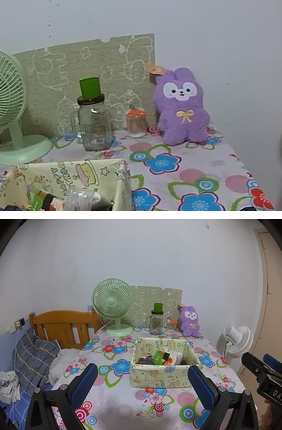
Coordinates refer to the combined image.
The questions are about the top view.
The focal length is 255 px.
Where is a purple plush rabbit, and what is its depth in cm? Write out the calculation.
Position in the image: (183, 106)
Edges: (155, 108), (203, 100)
Size in pixels = sqrt((203 - 155)**2 + (108 - 100)**2) = 49 px
Actual size ~ 13.2 cm
Depth = focal length * actual size / size in pixels = 255 * 13.2 / 49 = 68.7 cm
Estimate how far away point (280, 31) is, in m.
0.67
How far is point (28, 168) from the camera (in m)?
0.41
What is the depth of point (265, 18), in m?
0.66
